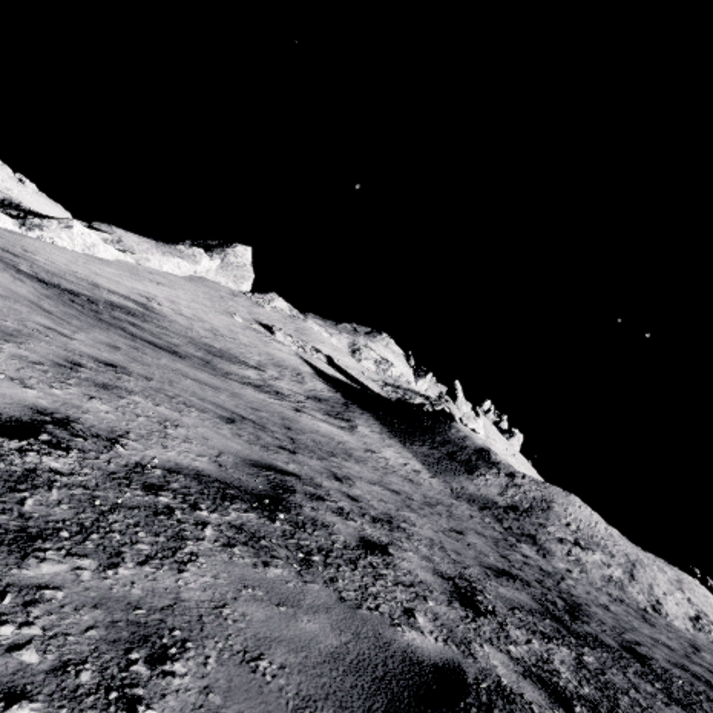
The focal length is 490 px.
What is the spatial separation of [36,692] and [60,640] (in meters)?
0.26

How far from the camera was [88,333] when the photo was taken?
9.17m

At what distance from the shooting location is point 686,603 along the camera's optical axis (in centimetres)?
1887

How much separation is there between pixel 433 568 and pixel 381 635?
2.70 m

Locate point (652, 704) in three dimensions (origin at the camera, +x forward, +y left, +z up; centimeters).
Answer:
(420, -259, -306)

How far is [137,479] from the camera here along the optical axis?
3.52 m

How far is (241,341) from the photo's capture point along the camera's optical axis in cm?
3139

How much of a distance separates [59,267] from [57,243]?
649 centimetres

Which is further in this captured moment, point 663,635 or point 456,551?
point 663,635

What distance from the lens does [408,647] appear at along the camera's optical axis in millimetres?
2795

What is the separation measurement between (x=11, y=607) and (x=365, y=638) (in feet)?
5.83

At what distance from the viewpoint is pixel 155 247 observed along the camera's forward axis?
4030 cm

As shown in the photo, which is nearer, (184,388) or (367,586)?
(367,586)

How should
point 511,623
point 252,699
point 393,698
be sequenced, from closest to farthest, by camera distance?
point 252,699, point 393,698, point 511,623

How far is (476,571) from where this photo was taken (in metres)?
6.50

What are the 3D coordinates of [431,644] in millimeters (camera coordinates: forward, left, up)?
(3031, -476, -1846)

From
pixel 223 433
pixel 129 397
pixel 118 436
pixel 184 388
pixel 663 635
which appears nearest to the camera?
pixel 118 436

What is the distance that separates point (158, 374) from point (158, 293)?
22.6m

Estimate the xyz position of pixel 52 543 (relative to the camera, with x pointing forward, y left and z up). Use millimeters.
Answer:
(2151, 1399, -866)

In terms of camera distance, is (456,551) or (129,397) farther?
(456,551)

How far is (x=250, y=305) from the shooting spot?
45205 millimetres

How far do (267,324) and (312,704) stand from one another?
41115 mm

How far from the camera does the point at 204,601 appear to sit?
2257 millimetres
